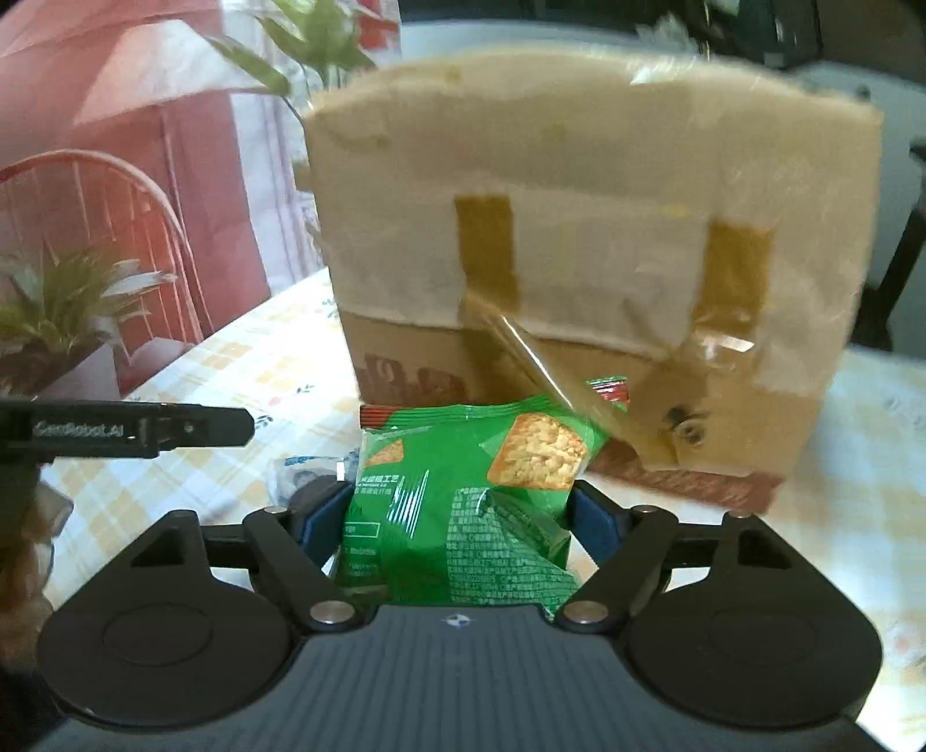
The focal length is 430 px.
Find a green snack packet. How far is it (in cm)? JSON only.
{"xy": [458, 507], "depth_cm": 11.0}
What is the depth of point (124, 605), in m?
0.045
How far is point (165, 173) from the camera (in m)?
0.384
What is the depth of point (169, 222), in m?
0.412
